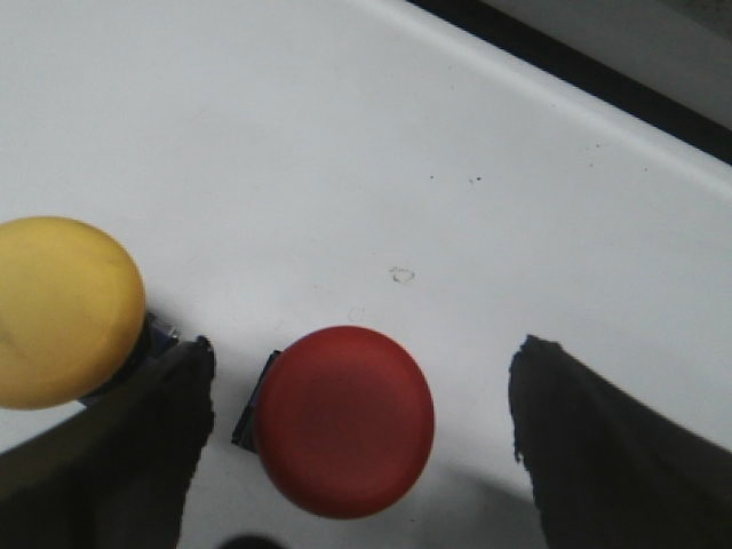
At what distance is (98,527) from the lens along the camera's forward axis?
7.5 cm

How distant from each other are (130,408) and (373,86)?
17.7 centimetres

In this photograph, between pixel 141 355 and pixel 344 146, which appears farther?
pixel 344 146

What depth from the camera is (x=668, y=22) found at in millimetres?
218

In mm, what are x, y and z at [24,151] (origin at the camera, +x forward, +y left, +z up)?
(191, 116, 33)

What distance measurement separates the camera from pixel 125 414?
0.273 feet

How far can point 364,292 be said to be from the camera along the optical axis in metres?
0.205

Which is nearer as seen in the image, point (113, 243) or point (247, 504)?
point (113, 243)

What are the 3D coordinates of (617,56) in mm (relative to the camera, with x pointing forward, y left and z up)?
(246, -109, 84)

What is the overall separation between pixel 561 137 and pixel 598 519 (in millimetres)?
191

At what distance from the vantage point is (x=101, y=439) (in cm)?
7.6

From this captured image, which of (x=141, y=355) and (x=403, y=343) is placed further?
(x=403, y=343)

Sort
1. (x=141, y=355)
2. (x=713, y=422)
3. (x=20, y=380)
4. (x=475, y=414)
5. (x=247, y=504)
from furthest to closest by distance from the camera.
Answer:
(x=713, y=422), (x=475, y=414), (x=247, y=504), (x=141, y=355), (x=20, y=380)

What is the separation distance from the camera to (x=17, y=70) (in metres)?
0.199

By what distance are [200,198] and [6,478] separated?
0.144 m

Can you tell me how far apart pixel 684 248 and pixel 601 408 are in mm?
189

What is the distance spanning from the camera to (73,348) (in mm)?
109

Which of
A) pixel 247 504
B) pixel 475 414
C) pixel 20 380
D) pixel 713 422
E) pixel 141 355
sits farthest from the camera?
pixel 713 422

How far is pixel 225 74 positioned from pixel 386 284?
101 mm

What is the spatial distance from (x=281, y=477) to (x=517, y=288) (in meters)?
0.135

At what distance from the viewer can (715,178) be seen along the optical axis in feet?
0.854

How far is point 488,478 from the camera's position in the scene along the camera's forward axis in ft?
0.644

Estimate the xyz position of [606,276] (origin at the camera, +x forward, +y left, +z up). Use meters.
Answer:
(0.231, -0.098, -0.011)
